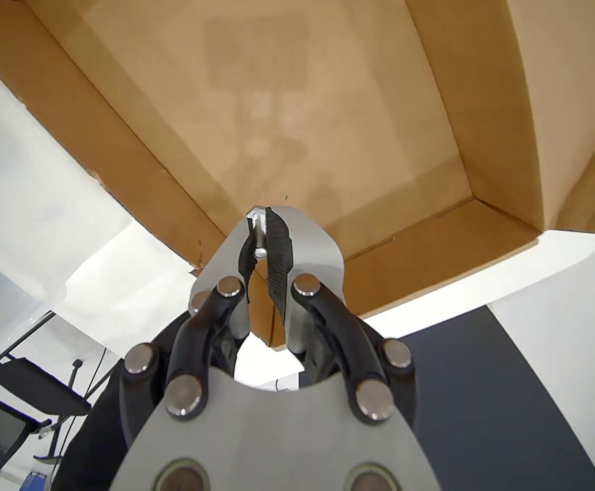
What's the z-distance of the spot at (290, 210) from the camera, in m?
Estimated at 0.121 m.
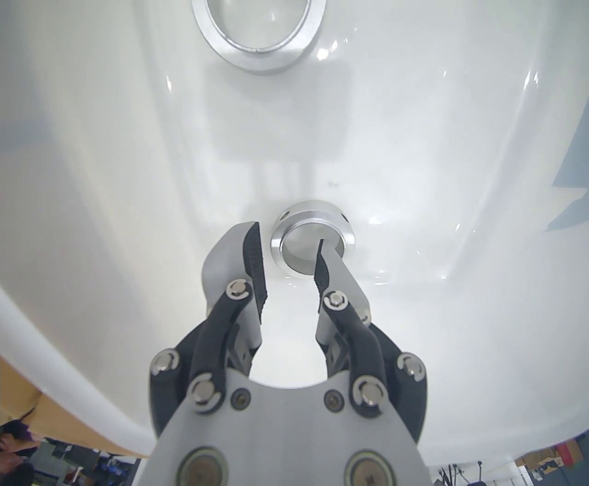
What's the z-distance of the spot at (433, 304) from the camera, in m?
Estimated at 0.170 m.
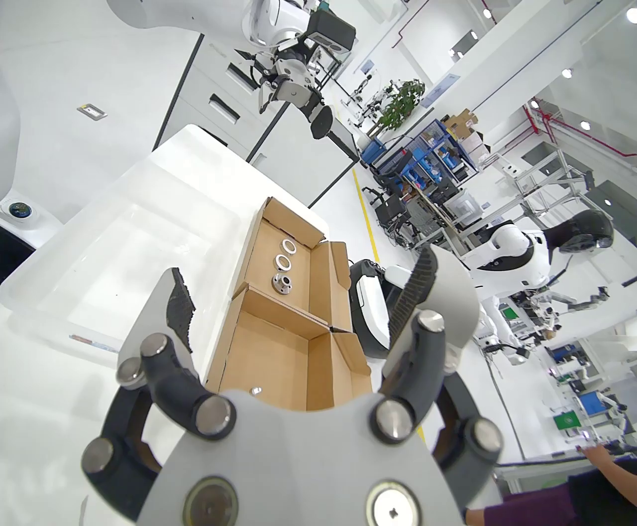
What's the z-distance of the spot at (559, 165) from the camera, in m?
Estimated at 3.925 m.
